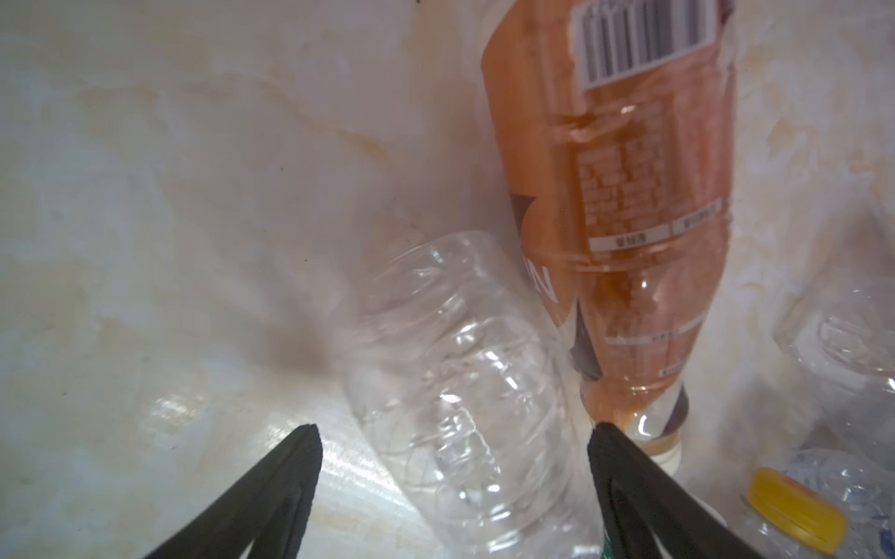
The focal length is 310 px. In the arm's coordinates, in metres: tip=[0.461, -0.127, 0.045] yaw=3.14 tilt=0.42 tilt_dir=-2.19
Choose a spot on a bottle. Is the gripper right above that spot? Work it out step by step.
Bottle: at (455, 356)
Spot straight below the gripper: (428, 389)
Error right in the image: about 0.011 m
Error up in the image: about 0.012 m
Image right, in the arm's axes = (cos(yaw), sin(yaw)) = (cos(3.14), sin(3.14)) = (-1.000, 0.002)
Image up, in the arm's axes = (-sin(yaw), cos(yaw)) = (-0.002, -1.000)
Move = error right * image right + error up * image up = 0.011 * (-1.000, 0.002) + 0.012 * (-0.002, -1.000) = (-0.011, -0.012) m
New position = tip + move = (0.461, -0.127) + (-0.011, -0.012) = (0.450, -0.139) m
Length of the move = sqrt((-0.011)^2 + (-0.012)^2) = 0.016 m
Lined up (within 0.02 m)? 0.016 < 0.02, so yes
